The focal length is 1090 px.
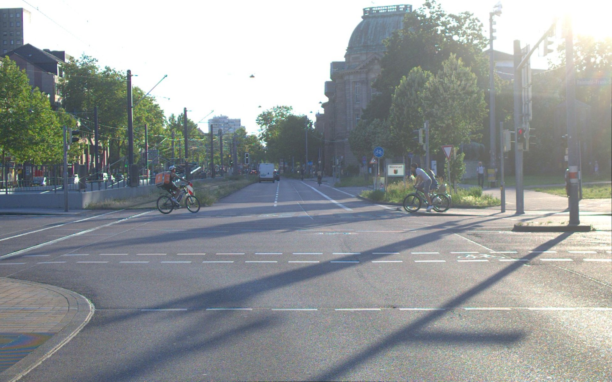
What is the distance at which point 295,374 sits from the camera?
325 inches

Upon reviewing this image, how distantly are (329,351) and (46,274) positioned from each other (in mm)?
7919

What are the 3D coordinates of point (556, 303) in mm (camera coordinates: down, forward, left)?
(1351, 12711, -2938)

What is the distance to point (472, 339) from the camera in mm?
9998

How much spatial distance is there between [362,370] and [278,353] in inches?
40.1

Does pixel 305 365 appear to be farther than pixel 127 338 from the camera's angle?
No

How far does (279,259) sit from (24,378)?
35.3 ft

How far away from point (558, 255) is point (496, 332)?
9.43 m

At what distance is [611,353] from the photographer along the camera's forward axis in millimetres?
9337

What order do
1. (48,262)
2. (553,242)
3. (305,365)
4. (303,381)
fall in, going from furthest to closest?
(553,242), (48,262), (305,365), (303,381)

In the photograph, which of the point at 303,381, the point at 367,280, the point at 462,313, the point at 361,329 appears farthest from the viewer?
the point at 367,280

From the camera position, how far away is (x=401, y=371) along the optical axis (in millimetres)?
8396

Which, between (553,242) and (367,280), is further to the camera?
(553,242)

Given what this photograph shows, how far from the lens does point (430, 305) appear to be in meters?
12.6

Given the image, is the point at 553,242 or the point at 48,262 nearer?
the point at 48,262

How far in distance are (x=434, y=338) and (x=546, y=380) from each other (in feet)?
6.43

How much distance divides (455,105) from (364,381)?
4831 cm

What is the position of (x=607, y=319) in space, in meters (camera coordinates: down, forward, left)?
(1.37, 11.35, -3.15)

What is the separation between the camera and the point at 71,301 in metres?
12.7

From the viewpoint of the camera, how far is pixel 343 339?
10.0 m

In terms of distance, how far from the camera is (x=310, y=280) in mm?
15339

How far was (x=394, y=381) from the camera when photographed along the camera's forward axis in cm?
799

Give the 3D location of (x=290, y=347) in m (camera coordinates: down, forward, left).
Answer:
(1.39, 9.50, 0.11)
